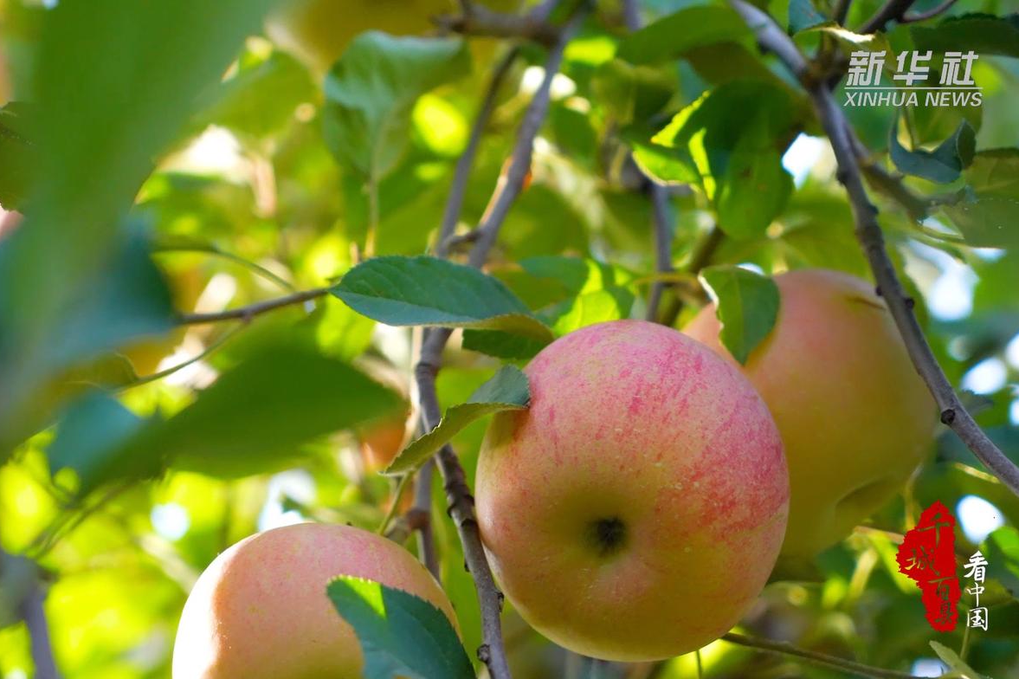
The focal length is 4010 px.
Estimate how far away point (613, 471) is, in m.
0.97
